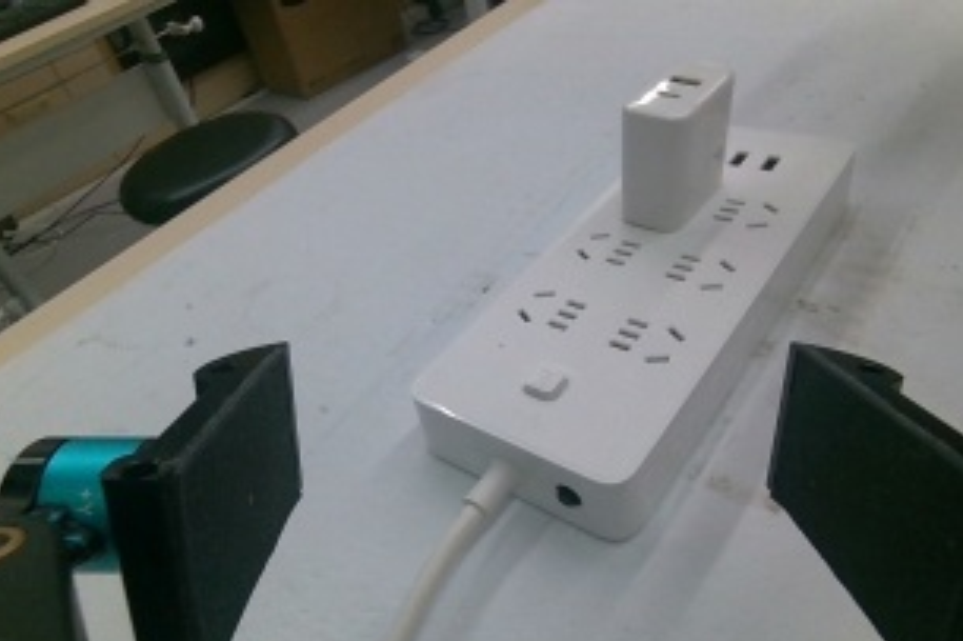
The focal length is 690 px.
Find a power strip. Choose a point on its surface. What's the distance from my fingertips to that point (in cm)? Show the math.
Where the fingertips would meet: pixel (532, 424), depth ≈ 11.4 cm
Power strip: pixel (579, 386), depth ≈ 22.4 cm
Ahead = object depth - fingertip depth = 22.4 - 11.4 = 11.0 cm
Right of the fingertips ≈ 2.5 cm
Down from the fingertips ≈ -0.5 cm
Straight-line distance = √(ahead² + right² + down²) = √(11.0² + 2.5² + (-0.5)²) = 11.3 cm
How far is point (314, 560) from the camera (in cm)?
23.2
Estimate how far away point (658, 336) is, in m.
0.234
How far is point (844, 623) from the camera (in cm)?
18.3
